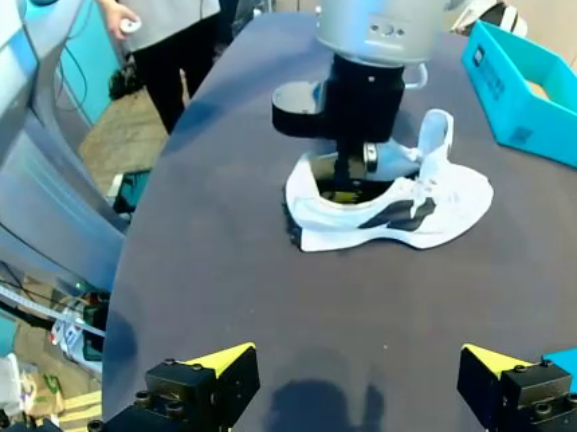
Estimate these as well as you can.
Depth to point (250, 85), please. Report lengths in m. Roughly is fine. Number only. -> 0.57
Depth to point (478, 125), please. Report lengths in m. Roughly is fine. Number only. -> 0.46
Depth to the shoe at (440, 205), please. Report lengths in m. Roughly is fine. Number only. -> 0.31
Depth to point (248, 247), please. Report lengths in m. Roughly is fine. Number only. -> 0.38
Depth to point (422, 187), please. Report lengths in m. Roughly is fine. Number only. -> 0.30
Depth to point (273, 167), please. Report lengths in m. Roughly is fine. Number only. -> 0.44
